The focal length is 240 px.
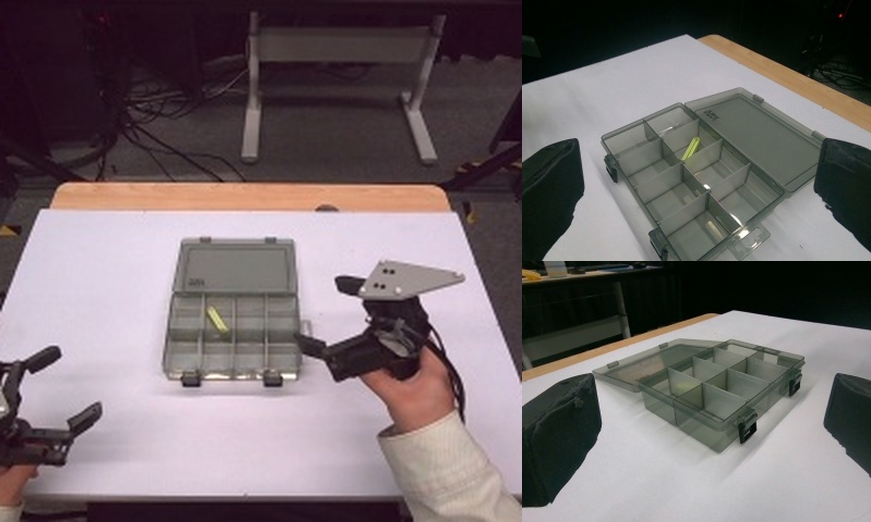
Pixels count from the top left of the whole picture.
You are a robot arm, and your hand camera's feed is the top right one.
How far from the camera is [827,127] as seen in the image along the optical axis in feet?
1.285

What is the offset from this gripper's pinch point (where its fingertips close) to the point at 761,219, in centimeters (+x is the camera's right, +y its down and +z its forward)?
(6.5, 8.2, 12.8)

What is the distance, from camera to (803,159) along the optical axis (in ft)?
1.101

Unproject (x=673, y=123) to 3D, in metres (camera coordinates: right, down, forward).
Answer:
(-0.038, -0.011, 0.374)

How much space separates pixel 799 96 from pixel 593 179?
0.379m

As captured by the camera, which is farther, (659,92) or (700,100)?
(659,92)

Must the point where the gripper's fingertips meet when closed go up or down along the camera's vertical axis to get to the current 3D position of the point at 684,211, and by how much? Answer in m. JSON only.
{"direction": "down", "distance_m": 0.077}

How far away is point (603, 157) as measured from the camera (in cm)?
33.3

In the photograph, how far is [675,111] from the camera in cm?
36.4

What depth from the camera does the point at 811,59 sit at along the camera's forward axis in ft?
5.551

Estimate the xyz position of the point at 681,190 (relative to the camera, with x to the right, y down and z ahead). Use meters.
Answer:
(-0.019, 0.076, 0.295)

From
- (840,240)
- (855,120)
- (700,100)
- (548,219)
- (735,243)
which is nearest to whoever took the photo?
(548,219)

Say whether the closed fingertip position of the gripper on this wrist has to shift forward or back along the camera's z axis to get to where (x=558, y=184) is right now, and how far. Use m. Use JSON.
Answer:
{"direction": "back", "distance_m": 0.046}

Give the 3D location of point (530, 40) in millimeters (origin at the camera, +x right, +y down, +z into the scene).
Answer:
(-216, -117, 289)

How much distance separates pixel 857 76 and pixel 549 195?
77.03 inches

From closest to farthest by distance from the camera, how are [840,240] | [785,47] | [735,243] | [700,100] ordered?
[735,243] → [840,240] → [700,100] → [785,47]

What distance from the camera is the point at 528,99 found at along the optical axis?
42.8 centimetres

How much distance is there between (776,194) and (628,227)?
16.8cm

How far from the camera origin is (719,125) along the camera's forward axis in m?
0.374

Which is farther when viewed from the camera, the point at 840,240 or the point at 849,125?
the point at 849,125

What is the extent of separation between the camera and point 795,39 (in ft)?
4.956

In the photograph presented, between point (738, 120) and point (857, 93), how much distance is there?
1.537m

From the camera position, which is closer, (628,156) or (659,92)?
(628,156)

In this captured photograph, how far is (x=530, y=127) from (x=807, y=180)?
42.5 centimetres

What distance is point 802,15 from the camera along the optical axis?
4.644 ft

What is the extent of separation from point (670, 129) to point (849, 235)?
0.260 metres

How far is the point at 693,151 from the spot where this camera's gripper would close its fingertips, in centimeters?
22.5
